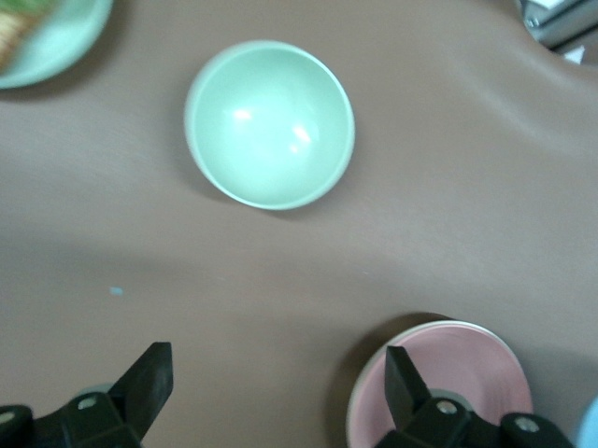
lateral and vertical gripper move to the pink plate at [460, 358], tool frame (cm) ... right 17.6 / down 9.4
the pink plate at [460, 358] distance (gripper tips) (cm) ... 28.7
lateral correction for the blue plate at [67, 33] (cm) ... left 19.1
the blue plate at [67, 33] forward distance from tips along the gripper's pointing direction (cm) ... 16.3
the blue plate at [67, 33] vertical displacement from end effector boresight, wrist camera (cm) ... up 21.6
